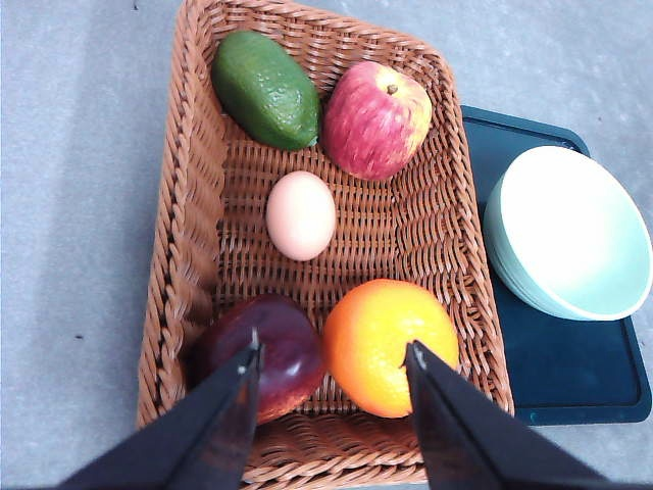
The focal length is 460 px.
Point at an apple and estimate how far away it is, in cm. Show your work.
Position in the image: (378, 116)
Edges: (350, 172), (399, 73)
Span in the image = sqrt((399 - 350)**2 + (172 - 73)**2) = 110 px
Actual span ~ 7.5 cm
Distance from the camera = focal length * actual span / span in the image = 460 * 7.5 / 110 = 31.4 cm
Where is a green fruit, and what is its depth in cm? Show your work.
Position in the image: (263, 89)
Edges: (219, 44), (315, 140)
Span in the image = sqrt((315 - 219)**2 + (140 - 44)**2) = 136 px
Actual span ~ 8.4 cm
Distance from the camera = focal length * actual span / span in the image = 460 * 8.4 / 136 = 28.4 cm
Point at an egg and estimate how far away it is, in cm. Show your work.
Position in the image: (300, 214)
Edges: (300, 172), (300, 260)
Span in the image = 260 - 172 = 88 px
Actual span ~ 5.7 cm
Distance from the camera = focal length * actual span / span in the image = 460 * 5.7 / 88 = 29.8 cm
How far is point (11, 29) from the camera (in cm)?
30.9
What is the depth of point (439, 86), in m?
0.350
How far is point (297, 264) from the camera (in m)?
0.308
